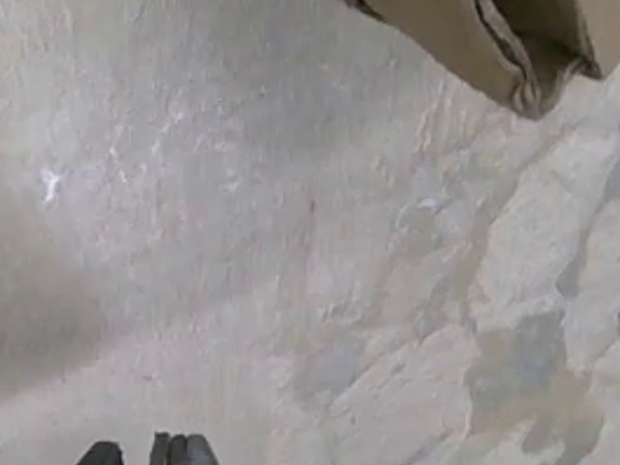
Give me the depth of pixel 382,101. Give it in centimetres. 17.7 cm
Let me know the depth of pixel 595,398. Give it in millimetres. 230 mm
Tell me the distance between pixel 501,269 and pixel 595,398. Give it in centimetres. 4.7 cm
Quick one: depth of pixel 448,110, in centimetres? 18.5 cm
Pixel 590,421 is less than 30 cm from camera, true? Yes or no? yes
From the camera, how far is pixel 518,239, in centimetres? 20.3 cm
